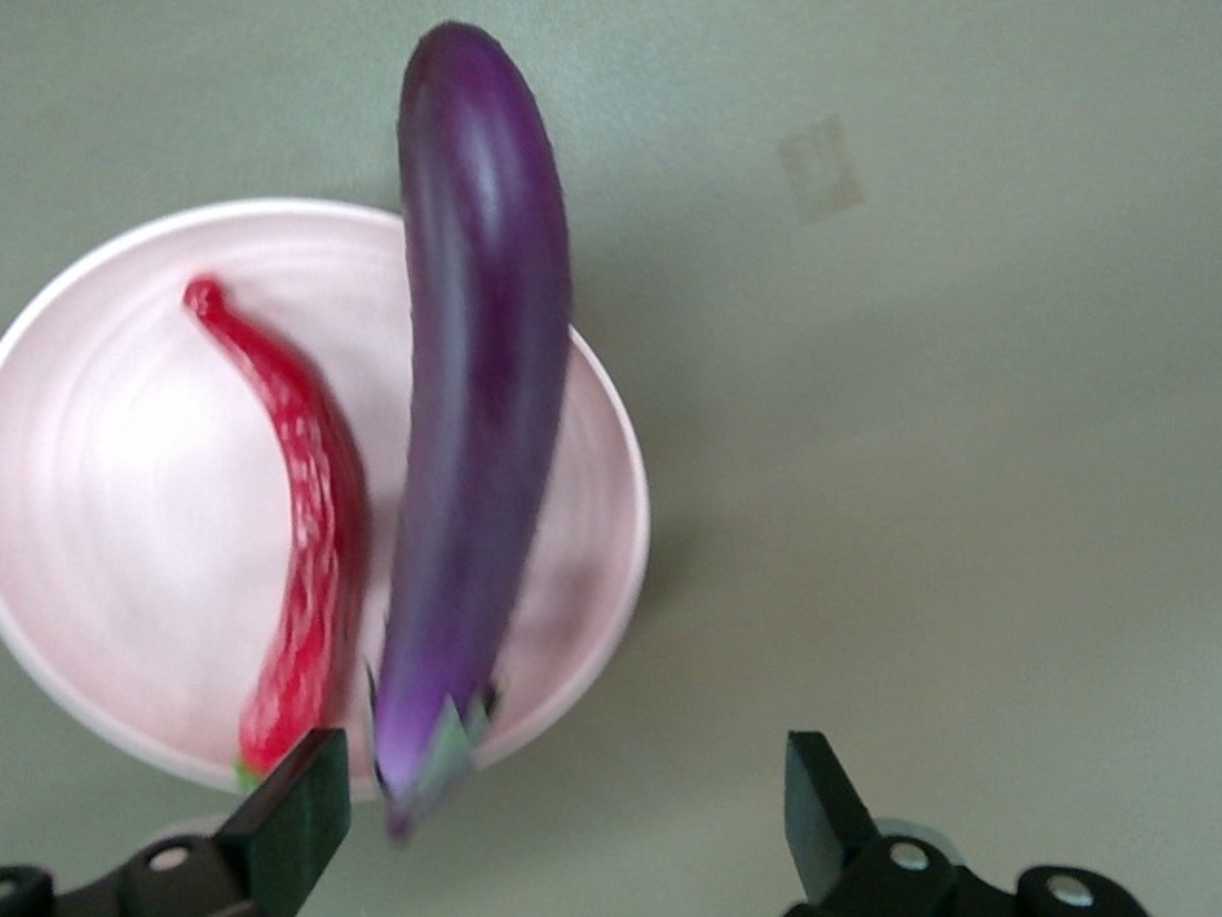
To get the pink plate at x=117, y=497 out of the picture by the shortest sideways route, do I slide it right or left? left
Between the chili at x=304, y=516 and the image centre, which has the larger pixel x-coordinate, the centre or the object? the centre
